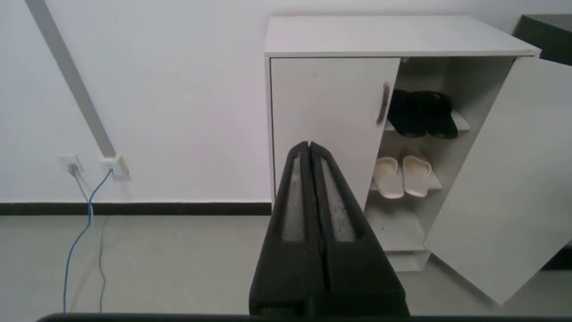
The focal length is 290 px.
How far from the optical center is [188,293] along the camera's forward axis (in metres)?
1.090

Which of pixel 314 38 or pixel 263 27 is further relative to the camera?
pixel 263 27

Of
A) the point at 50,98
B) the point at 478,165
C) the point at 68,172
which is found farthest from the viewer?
the point at 68,172

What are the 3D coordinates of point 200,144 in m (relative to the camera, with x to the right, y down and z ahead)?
(-0.316, -0.077, 1.102)

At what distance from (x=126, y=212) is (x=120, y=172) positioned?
268 millimetres

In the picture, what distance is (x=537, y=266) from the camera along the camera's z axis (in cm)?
72.0

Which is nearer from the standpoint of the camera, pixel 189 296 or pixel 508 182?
pixel 508 182

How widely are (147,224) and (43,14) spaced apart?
852mm

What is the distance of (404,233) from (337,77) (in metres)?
0.730

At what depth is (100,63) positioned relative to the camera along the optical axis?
900 mm

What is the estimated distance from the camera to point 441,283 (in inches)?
43.88

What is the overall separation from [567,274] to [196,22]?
5.400 ft

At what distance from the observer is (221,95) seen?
0.971 meters

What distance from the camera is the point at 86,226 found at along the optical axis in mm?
1298

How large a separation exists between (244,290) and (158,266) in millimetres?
365

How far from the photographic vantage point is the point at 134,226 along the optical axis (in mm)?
1301

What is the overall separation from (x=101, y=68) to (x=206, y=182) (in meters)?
0.554

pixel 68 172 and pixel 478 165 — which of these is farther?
pixel 68 172

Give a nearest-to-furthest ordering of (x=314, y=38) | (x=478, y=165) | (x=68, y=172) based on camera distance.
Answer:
(x=314, y=38)
(x=478, y=165)
(x=68, y=172)

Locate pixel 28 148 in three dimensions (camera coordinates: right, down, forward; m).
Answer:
(-0.983, -0.064, 1.110)

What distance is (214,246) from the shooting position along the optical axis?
4.048 feet

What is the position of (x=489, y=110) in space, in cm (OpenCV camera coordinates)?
(49.7, -13.2, 70.1)

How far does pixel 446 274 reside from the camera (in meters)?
1.144
